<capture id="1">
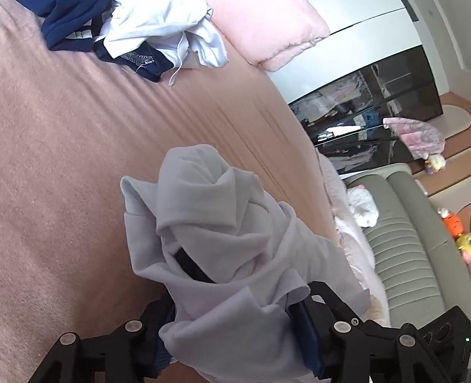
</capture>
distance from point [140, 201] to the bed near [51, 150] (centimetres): 6
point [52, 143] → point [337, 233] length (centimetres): 88
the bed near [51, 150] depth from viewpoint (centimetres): 9
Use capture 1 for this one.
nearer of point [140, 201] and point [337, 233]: point [140, 201]
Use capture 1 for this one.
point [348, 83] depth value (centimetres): 180
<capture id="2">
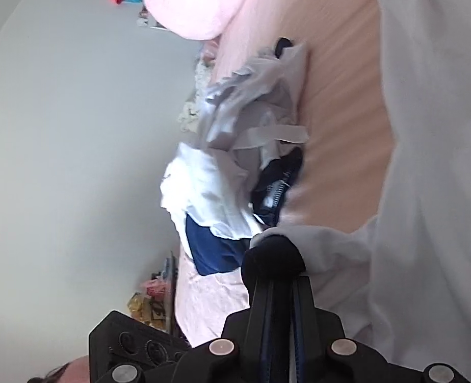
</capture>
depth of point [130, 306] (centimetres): 188
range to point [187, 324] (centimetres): 69
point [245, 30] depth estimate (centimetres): 73
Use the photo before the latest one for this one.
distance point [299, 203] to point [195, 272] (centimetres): 42
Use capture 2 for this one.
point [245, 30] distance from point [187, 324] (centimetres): 73
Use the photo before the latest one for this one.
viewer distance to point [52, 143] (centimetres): 10
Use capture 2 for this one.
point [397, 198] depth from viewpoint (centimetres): 11
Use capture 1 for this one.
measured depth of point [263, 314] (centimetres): 8
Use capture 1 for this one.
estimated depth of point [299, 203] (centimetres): 48
